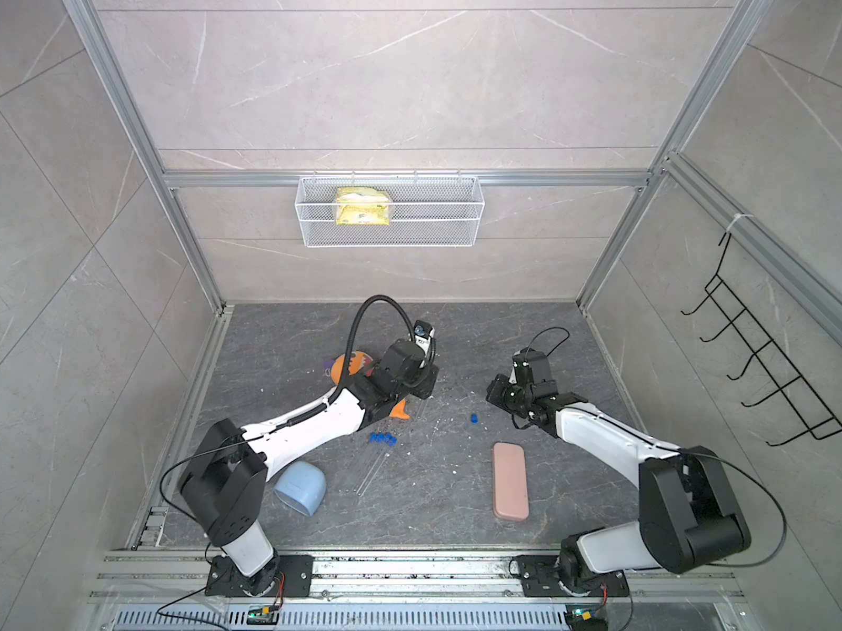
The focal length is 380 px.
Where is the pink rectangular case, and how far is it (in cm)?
(509, 465), 87.1 cm
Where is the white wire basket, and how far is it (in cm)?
(452, 215), 90.3 cm
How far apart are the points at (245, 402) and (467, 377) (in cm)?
60.1
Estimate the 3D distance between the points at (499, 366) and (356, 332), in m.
0.592
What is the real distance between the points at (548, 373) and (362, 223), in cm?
50.9
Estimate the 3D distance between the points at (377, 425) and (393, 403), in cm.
35.8
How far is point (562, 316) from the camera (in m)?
1.203
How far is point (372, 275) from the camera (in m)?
1.199
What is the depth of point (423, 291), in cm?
123.3
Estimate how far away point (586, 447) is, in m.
0.588
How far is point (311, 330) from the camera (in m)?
1.166
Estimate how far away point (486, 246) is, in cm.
110.9
